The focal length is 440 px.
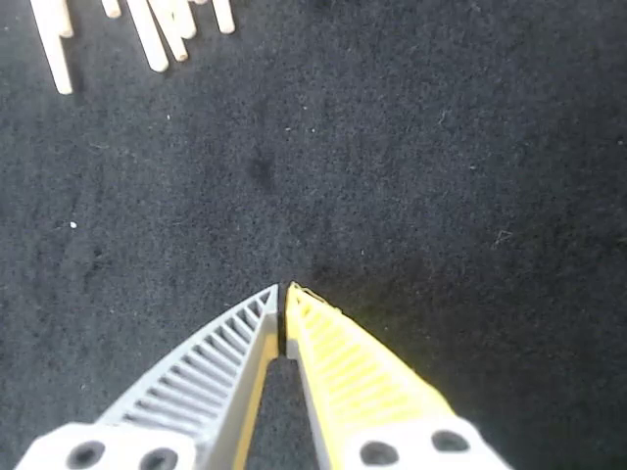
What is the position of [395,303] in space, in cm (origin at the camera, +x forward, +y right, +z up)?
(14.9, 3.1, -2.5)

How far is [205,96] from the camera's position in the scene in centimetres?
16.0

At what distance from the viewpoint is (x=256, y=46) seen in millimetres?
159

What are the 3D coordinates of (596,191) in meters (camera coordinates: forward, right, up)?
(0.142, 0.093, 0.012)

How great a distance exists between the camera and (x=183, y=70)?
0.162 metres

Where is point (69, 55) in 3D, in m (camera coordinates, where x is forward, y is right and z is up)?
(0.168, -0.088, 0.065)

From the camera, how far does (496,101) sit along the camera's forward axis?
0.147 meters

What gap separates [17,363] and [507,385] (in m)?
0.172

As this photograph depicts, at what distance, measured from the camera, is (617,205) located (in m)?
0.141

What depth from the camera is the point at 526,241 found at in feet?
0.473

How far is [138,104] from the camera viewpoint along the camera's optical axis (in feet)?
0.536

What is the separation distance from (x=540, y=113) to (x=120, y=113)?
0.475 ft

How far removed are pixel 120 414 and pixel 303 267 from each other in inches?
3.16

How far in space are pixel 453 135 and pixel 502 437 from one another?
99 millimetres

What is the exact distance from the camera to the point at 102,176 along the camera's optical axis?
164mm

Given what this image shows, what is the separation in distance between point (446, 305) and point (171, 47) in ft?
0.432

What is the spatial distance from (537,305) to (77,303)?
158mm

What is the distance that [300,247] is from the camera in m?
0.153
